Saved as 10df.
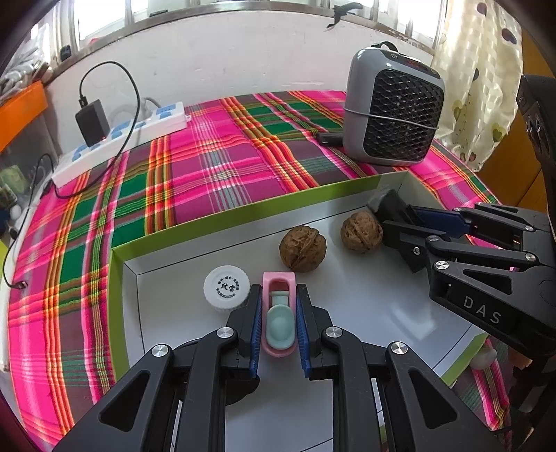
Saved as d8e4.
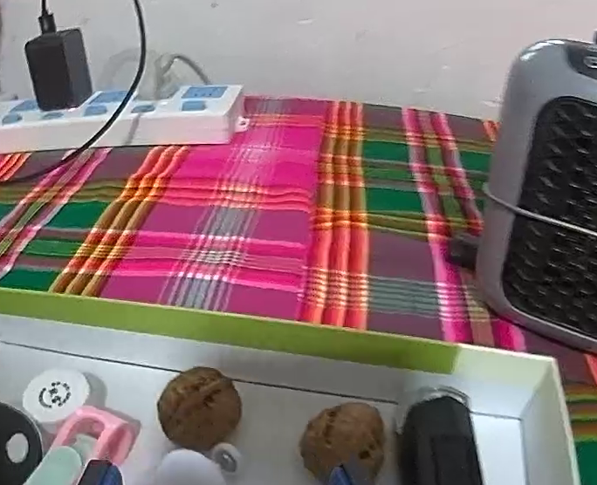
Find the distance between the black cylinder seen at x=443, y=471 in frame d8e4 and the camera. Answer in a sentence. The photo places the black cylinder seen at x=443, y=471 in frame d8e4 at a depth of 15.1 centimeters.
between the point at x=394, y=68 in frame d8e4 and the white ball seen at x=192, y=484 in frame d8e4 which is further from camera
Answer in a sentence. Measured from the camera, the farther of the point at x=394, y=68 in frame d8e4 and the white ball seen at x=192, y=484 in frame d8e4 is the point at x=394, y=68 in frame d8e4.
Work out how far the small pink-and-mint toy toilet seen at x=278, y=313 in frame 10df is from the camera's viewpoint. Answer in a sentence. The photo places the small pink-and-mint toy toilet seen at x=278, y=313 in frame 10df at a depth of 10.0 centimeters.
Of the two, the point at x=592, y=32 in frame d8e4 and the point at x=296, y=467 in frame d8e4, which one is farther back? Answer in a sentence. Comparing the point at x=592, y=32 in frame d8e4 with the point at x=296, y=467 in frame d8e4, the object at greater depth is the point at x=592, y=32 in frame d8e4.
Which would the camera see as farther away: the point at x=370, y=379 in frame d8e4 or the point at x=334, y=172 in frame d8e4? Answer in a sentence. Comparing how far the point at x=370, y=379 in frame d8e4 and the point at x=334, y=172 in frame d8e4 are from the camera, the farther is the point at x=334, y=172 in frame d8e4.
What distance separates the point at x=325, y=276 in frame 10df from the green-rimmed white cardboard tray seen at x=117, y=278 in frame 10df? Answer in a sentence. Measured in 3D, the distance from the point at x=325, y=276 in frame 10df to the green-rimmed white cardboard tray seen at x=117, y=278 in frame 10df is 13.2 centimeters.
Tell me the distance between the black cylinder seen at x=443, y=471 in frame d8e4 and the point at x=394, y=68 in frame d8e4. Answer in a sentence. The distance separating the black cylinder seen at x=443, y=471 in frame d8e4 and the point at x=394, y=68 in frame d8e4 is roughly 42.9 centimeters.
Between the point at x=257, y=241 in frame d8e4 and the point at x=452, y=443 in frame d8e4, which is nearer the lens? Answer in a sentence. From the camera's viewpoint, the closer of the point at x=452, y=443 in frame d8e4 and the point at x=257, y=241 in frame d8e4 is the point at x=452, y=443 in frame d8e4.
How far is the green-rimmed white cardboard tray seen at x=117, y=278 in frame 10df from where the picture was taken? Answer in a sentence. Measured from the camera, the green-rimmed white cardboard tray seen at x=117, y=278 in frame 10df is 10.1 centimeters away.
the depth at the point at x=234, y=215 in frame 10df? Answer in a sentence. The distance between the lens and the point at x=234, y=215 in frame 10df is 12.6 centimeters.
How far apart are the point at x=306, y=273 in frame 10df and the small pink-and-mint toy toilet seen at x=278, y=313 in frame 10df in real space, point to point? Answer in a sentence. The straight-line distance between the point at x=306, y=273 in frame 10df and the small pink-and-mint toy toilet seen at x=278, y=313 in frame 10df is 4.3 centimeters.
